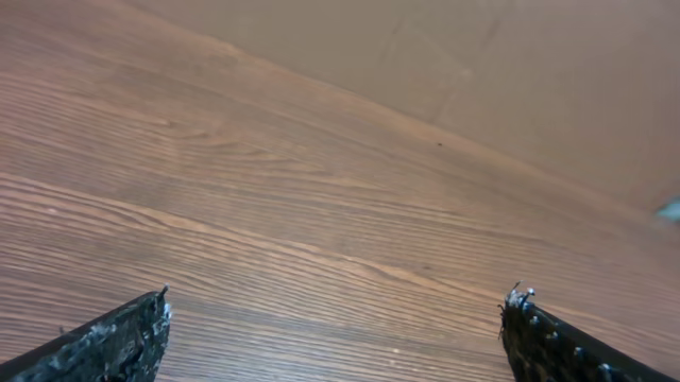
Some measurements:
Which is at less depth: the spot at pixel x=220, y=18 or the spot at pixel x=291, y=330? Looks like the spot at pixel x=291, y=330.
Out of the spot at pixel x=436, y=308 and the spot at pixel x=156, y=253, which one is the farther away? The spot at pixel x=436, y=308 is further away.
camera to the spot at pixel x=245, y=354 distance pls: Approximately 22.7 centimetres.
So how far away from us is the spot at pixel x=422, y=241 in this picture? Around 38.9 centimetres.
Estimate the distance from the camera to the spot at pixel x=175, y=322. 22.4 centimetres.
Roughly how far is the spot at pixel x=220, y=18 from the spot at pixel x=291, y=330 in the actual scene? 49.0 centimetres
